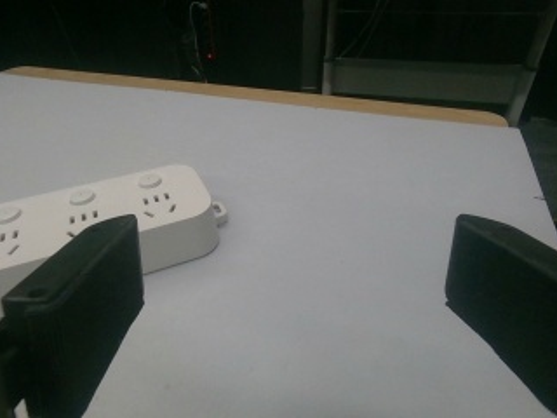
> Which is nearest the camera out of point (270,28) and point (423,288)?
Point (423,288)
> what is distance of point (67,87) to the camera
20 inches
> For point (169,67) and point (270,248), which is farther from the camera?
Point (169,67)
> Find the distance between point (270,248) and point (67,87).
18 inches
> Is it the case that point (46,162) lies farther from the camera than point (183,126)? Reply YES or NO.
NO
